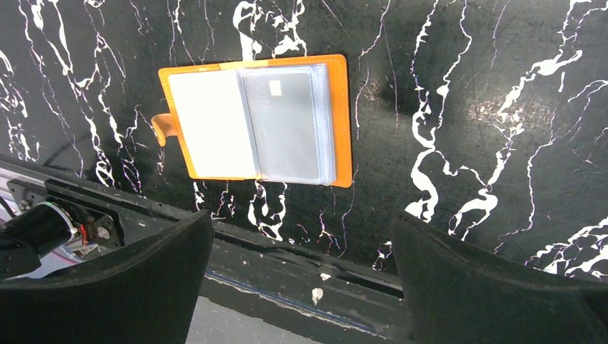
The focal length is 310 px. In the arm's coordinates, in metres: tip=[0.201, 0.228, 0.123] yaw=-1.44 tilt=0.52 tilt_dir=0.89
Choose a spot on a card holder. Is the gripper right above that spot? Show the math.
Card holder: at (260, 125)
Where the gripper would land: (351, 137)
Error right in the picture ≈ -0.071 m
Error up in the picture ≈ 0.003 m
Picture right, in the arm's axes = (cos(yaw), sin(yaw)) = (cos(-1.44), sin(-1.44)) = (0.130, -0.991)
Picture up, in the arm's axes = (-sin(yaw), cos(yaw)) = (0.991, 0.130)
Move = error right · picture right + error up · picture up = -0.071 · (0.130, -0.991) + 0.003 · (0.991, 0.130) = (-0.006, 0.071) m
New position = tip + move = (0.201, 0.228) + (-0.006, 0.071) = (0.195, 0.299) m
Length of the move = √((-0.006)² + 0.071²) = 0.071 m
Lined up (within 0.02 m)? 0.071 ≥ 0.02, so no
